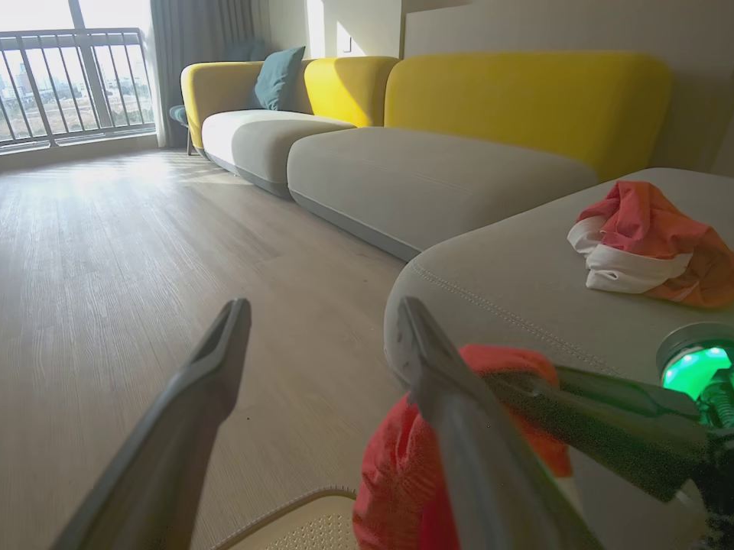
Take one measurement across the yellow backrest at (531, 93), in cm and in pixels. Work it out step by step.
Real span ~ 103.1 cm
Edge pixels: (401, 61), (659, 125)
Span in the image = sqrt((659 - 401)**2 + (125 - 61)**2) = 266 px
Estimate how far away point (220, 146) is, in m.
2.199
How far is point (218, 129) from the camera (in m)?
2.196
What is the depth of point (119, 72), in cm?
298.0
